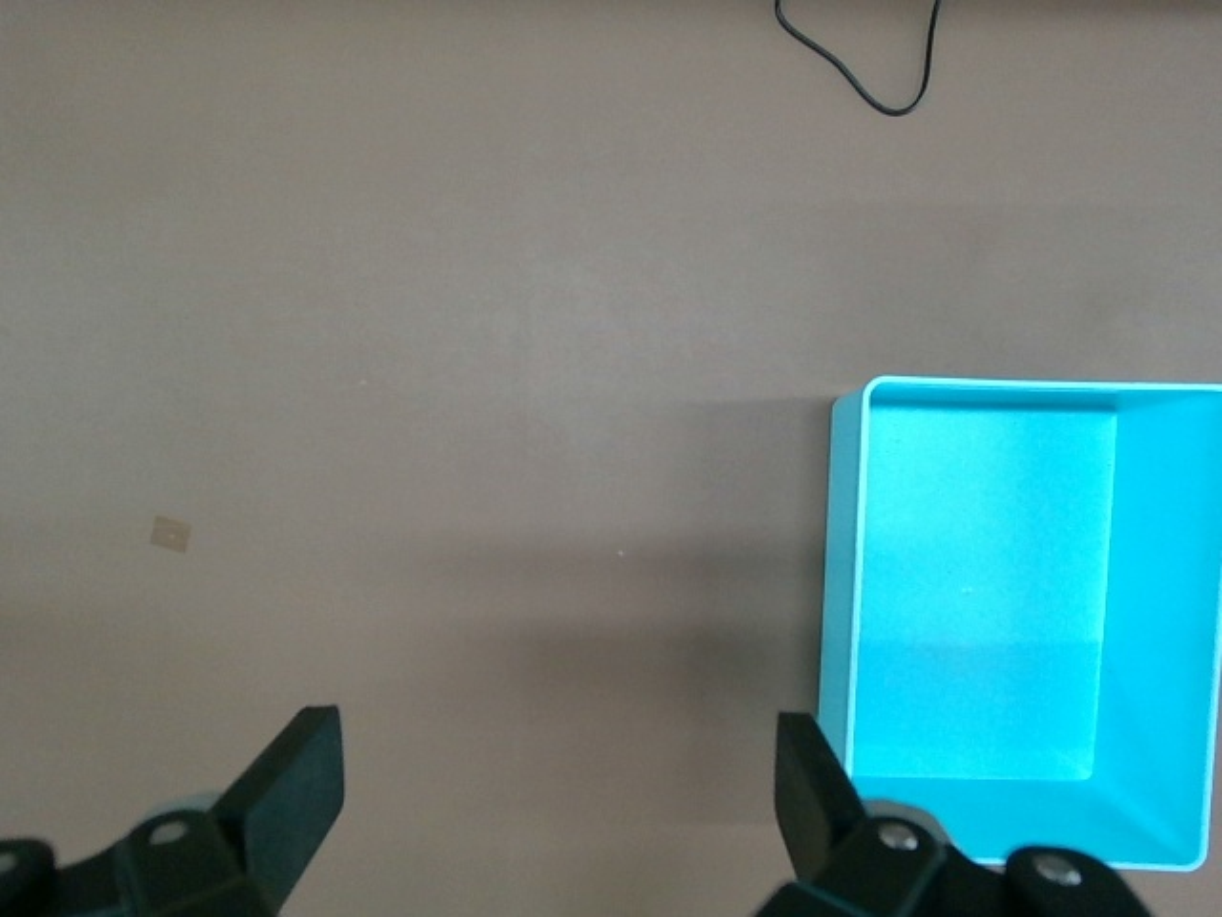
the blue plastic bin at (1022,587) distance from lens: 0.57 metres
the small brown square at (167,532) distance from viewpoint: 0.58 metres
